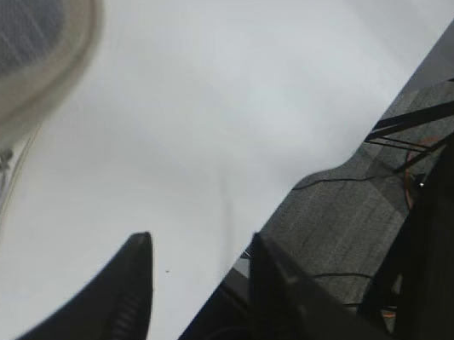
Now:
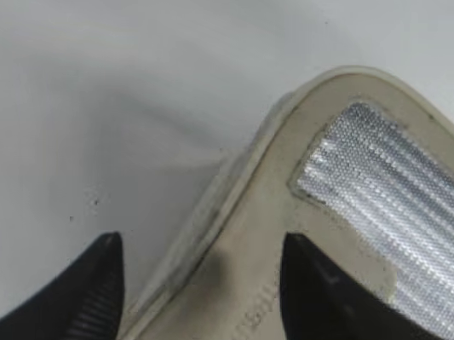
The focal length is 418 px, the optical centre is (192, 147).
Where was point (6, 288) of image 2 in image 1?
out of view
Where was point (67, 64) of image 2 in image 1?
out of view
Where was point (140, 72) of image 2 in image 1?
out of view
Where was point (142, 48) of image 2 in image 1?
out of view
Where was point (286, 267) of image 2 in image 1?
on the gripper
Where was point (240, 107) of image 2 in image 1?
out of view
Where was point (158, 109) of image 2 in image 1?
out of view
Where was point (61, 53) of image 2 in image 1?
out of view
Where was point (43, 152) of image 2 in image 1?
out of view
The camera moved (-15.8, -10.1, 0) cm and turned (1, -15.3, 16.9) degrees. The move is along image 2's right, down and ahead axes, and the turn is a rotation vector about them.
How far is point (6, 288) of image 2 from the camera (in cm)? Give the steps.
Same point in image 1: out of view, so can't triangulate
Depth ≈ 29.3 cm
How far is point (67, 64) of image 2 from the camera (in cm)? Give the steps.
Same point in image 1: out of view, so can't triangulate
Depth ≈ 32.8 cm
